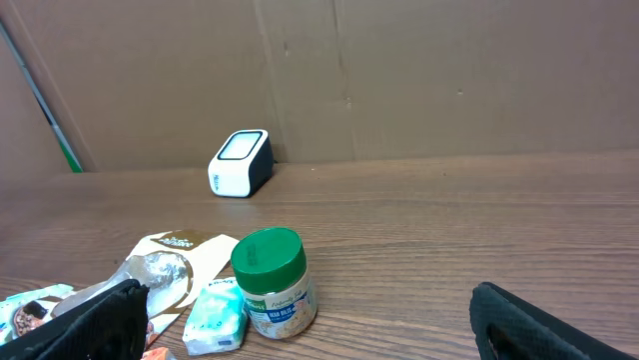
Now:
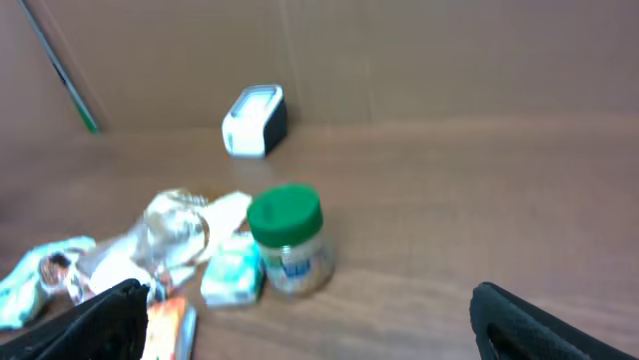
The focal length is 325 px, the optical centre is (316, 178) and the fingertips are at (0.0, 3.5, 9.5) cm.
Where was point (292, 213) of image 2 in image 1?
[276, 255]
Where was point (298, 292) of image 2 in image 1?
[282, 337]
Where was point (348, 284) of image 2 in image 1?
[332, 327]
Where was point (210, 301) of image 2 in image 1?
[192, 348]
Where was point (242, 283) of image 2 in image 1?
[225, 329]
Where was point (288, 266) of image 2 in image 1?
[271, 310]
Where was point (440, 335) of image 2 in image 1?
out of view
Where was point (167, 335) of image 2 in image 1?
out of view
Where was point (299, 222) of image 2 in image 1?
[282, 264]
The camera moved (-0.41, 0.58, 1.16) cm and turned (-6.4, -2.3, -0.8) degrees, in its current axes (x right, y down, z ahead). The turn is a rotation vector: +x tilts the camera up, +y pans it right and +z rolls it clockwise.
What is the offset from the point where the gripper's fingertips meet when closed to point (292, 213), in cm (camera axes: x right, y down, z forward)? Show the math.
In image 1: (276, 255)
Lens distortion: small
Without the rotation = (276, 255) rotated by (6.4, 2.3, 0.8) degrees = (289, 217)
Parallax in y = 217 − 213 = 4 px, too small to triangulate
Depth ≈ 27.3 cm
Right of the camera = (x − centre x) × depth ÷ focal length = (292 − 316) × 27.3 ÷ 325 = -2.0 cm
Down from the camera = (y − centre y) × depth ÷ focal length = (213 − 178) × 27.3 ÷ 325 = 2.9 cm
Offset = (right, down, depth) − fingertips = (-2.0, 2.9, 27.3) − (0.0, 3.5, 9.5) = (-2.0, -0.6, 17.8) cm
Would the fingertips close on that exact spot? no
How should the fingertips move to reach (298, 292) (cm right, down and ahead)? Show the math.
In image 1: (282, 337)
Lens distortion: small
Without the rotation = (282, 337) rotated by (6.4, 2.3, 0.8) degrees = (295, 293)
Parallax in x = 295 − 298 = -3 px, too small to triangulate
Depth ≈ 29.8 cm
Right of the camera = (x − centre x) × depth ÷ focal length = (298 − 316) × 29.8 ÷ 325 = -1.7 cm
Down from the camera = (y − centre y) × depth ÷ focal length = (292 − 178) × 29.8 ÷ 325 = 10.5 cm
Offset = (right, down, depth) − fingertips = (-1.7, 10.5, 29.8) − (0.0, 3.5, 9.5) = (-1.7, 7.0, 20.3) cm
Would the fingertips close on that exact spot? no
